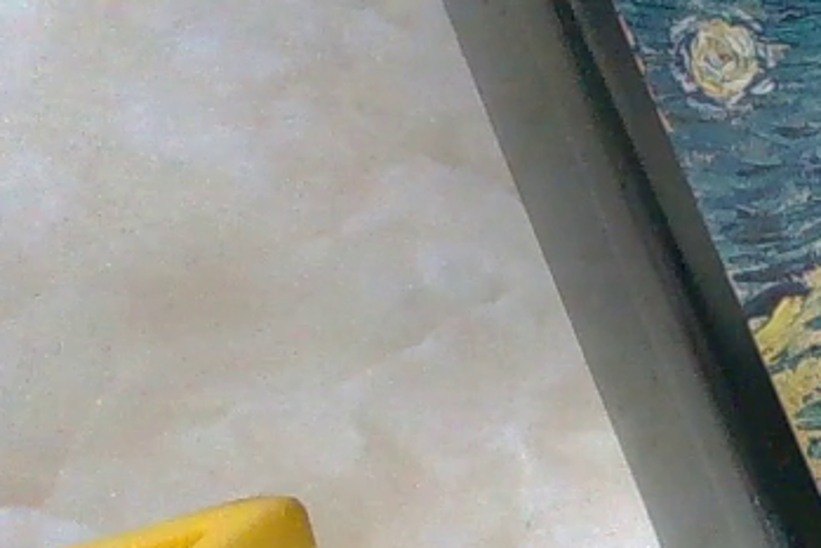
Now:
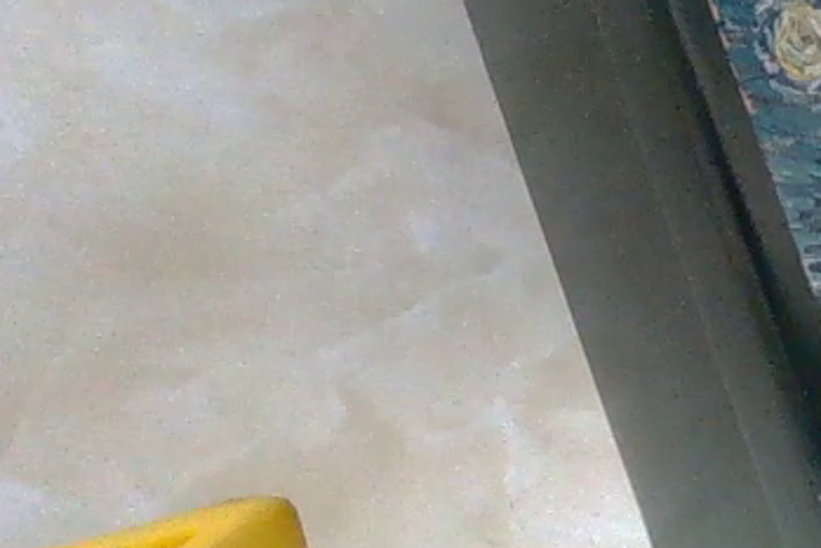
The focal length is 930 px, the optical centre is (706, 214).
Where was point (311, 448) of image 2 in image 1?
[333, 478]
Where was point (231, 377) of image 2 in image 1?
[256, 413]
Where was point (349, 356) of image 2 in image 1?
[365, 388]
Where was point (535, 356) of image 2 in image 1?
[544, 380]
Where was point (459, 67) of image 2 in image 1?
[460, 106]
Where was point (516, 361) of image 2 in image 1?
[526, 386]
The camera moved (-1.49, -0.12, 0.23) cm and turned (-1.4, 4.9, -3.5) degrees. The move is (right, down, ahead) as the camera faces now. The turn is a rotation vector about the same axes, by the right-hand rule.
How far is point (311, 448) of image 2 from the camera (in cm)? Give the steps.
In image 1: (333, 478)
Lens distortion: small
Corrected for the turn = (333, 478) rotated by (1.4, -4.9, 3.5) degrees = (224, 437)
Disparity in x = 224 - 311 = -87 px
Pixels from centre = 224 - 706 = -482 px
Depth = (focal length × move right - pixels from centre × move ahead) / disparity = (930 × (-1.49) - (-482) × 0.23) / (-87) = (-1385.7 - (-110.86)) / (-87) = -1274.84 / (-87) = 14.7 cm
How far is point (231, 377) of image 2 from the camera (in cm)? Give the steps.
In image 1: (256, 413)
Lens distortion: small
Corrected for the turn = (256, 413) rotated by (1.4, -4.9, 3.5) degrees = (144, 367)
Disparity in x = 144 - 231 = -87 px
Pixels from centre = 144 - 706 = -562 px
Depth = (focal length × move right - pixels from centre × move ahead) / disparity = (930 × (-1.49) - (-562) × 0.23) / (-87) = (-1385.7 - (-129.26)) / (-87) = -1256.44 / (-87) = 14.4 cm
